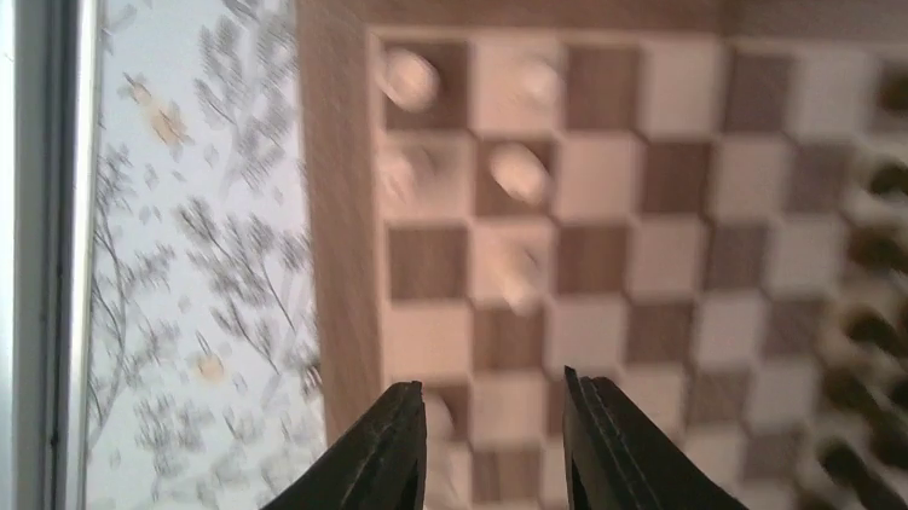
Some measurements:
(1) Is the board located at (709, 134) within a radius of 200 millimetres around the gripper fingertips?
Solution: Yes.
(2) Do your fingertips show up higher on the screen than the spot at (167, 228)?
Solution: No.
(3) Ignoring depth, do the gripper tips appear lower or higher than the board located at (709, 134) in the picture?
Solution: Lower.
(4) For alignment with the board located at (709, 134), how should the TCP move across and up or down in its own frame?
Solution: 73 millimetres to the right, then 20 millimetres up.
